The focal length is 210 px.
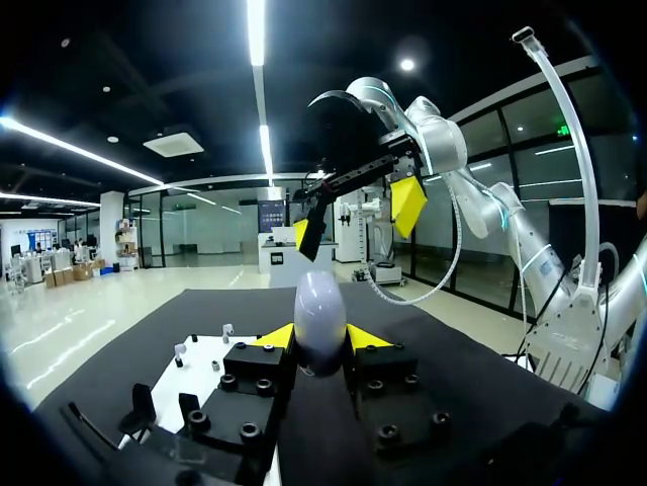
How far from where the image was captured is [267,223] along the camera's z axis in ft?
13.96

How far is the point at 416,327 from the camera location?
0.37 meters

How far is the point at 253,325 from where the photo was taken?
1.312ft

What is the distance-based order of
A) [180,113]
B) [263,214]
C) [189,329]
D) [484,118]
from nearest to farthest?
[189,329]
[484,118]
[180,113]
[263,214]

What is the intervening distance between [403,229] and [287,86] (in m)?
2.98

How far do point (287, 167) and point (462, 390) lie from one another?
554.8 cm

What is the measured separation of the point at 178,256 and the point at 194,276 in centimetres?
172.7

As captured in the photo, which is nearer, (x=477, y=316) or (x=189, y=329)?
(x=189, y=329)

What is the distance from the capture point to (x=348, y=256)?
4.64 meters

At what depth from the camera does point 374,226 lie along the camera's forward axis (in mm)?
3426

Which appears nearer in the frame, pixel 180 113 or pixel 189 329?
pixel 189 329

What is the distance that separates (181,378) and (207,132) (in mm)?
4100

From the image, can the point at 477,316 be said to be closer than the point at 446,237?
Yes

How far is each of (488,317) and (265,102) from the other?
3675 mm

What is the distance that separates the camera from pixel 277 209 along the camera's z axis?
4292 mm

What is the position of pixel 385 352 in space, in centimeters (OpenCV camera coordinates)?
(2.5, 4.5, 8.1)

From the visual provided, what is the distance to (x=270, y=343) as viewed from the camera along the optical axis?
9.2cm

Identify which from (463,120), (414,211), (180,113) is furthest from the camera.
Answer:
(180,113)

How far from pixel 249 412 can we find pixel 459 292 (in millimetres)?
2914

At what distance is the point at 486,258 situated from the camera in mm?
2030

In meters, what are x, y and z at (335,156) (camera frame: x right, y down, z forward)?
(0.009, -0.096, 0.212)

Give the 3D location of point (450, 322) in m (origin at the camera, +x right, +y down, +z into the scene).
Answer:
(1.160, 0.709, 1.671)

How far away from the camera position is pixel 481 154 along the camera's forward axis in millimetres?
2036
